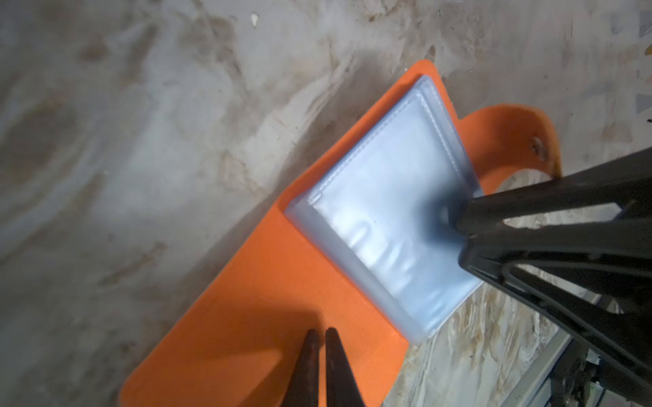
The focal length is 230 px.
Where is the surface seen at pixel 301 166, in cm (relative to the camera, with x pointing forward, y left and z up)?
(9.3, 0.8, 1.8)

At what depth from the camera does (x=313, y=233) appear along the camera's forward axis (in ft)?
0.281

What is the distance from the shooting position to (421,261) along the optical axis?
0.316 feet

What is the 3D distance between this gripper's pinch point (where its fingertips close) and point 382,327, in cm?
3.5

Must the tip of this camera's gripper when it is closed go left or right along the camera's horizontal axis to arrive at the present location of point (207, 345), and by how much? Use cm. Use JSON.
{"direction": "left", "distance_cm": 3.7}

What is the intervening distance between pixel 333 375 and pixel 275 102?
8.9cm

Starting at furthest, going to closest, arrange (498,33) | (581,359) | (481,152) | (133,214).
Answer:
(581,359), (498,33), (481,152), (133,214)

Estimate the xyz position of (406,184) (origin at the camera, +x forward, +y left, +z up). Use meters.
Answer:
(0.087, -0.032, 0.010)

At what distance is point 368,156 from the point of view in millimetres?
80

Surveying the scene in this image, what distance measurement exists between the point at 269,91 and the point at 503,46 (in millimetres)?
178

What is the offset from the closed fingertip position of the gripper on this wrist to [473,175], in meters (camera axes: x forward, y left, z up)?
(0.002, -0.065, 0.066)

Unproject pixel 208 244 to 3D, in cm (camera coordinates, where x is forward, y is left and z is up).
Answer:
(7.8, 3.9, -1.0)

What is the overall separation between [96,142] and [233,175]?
0.118ft

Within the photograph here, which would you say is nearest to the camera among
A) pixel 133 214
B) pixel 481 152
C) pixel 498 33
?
pixel 133 214

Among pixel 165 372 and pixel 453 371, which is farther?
pixel 453 371

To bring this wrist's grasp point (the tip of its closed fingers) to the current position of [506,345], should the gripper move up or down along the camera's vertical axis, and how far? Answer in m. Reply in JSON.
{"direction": "down", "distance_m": 0.052}

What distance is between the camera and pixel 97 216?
0.064 meters

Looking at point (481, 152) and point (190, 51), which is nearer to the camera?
point (190, 51)

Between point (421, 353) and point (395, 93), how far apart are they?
5.33 inches

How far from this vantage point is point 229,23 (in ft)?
0.253

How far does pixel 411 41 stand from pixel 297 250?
11.5cm

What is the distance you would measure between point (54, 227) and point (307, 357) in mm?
80

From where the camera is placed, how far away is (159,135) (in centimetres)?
7.0

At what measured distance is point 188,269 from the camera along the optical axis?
0.076 meters

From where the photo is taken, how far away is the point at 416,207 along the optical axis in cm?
9.0

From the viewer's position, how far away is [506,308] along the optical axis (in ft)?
0.615
